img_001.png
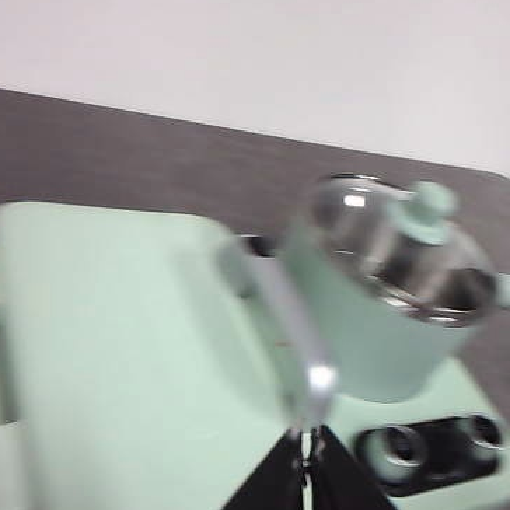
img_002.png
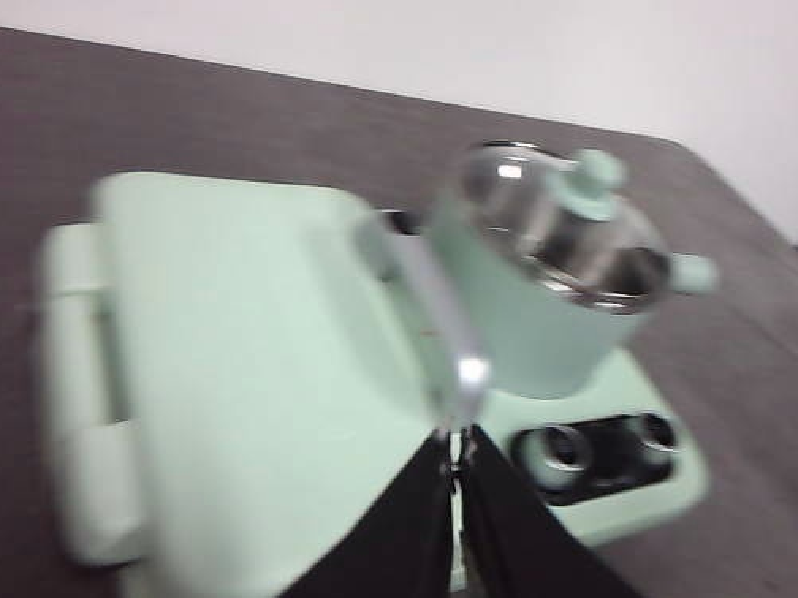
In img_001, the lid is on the right.
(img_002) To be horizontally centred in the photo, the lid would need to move left.
